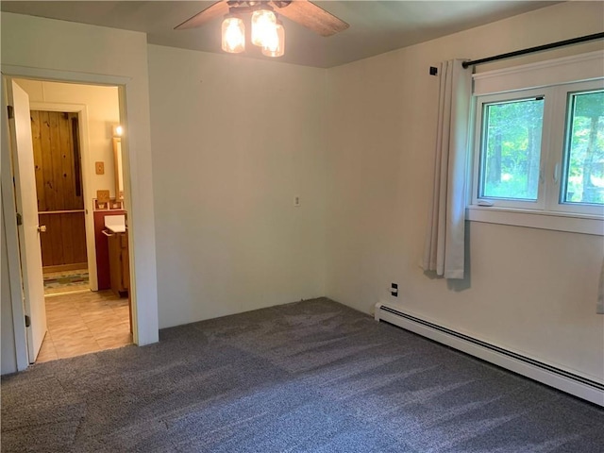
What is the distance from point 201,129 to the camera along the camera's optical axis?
3.90 metres

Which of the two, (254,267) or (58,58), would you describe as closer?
(58,58)

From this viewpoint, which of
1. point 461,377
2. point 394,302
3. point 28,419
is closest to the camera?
point 28,419

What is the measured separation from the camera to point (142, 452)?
219cm

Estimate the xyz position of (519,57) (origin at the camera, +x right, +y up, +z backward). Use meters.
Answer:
(1.45, 1.13, -2.88)

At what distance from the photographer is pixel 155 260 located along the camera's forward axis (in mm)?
3537

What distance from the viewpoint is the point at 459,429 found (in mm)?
2379

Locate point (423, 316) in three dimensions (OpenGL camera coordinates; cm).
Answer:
(104, -78, -372)

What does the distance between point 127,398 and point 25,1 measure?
2522 millimetres

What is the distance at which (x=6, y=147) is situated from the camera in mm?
2951

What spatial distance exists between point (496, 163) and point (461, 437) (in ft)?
6.21

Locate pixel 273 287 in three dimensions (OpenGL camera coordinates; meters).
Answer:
(-0.30, -0.64, -4.52)

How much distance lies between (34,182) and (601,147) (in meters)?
4.19

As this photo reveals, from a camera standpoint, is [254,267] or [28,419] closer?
[28,419]

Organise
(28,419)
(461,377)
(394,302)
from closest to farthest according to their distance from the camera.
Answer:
(28,419)
(461,377)
(394,302)

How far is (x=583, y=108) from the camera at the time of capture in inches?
105

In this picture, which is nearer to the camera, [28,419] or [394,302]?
[28,419]

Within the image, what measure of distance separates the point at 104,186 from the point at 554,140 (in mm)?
4723

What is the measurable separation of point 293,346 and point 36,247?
2.24 meters

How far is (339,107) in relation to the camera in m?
4.44

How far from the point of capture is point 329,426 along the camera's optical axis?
7.95 feet

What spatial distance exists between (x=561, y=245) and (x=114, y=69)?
3.34m

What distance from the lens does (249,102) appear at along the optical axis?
13.6ft
